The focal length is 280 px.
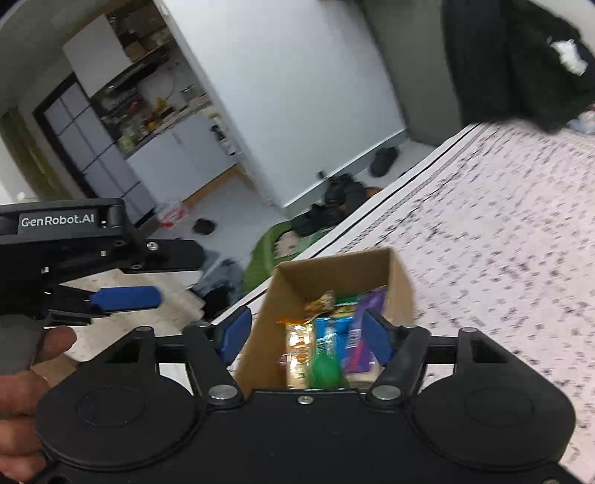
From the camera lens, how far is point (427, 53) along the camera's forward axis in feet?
3.165

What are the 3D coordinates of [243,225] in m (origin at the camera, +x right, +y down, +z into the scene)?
(-0.369, -0.121, 1.607)

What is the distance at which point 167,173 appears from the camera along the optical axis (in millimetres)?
2105

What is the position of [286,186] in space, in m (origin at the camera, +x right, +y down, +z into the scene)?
(-0.094, -0.295, 1.373)

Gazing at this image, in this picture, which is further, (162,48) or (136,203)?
(136,203)

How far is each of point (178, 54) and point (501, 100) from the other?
2.757 meters

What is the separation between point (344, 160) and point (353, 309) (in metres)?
1.242

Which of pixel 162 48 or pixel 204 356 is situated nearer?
pixel 204 356

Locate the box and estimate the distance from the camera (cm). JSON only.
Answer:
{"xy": [335, 268], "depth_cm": 31.6}

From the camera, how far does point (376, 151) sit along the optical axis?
1.473 m

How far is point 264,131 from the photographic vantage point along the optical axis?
120.1 centimetres

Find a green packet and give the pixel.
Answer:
[325,369]

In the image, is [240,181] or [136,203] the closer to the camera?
[240,181]

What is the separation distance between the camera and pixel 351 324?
0.287 m

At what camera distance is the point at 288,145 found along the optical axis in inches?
50.24

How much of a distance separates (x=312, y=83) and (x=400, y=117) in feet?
1.954

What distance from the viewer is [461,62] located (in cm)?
45.5

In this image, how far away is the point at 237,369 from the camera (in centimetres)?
25.3

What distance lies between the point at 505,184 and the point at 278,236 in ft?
3.591
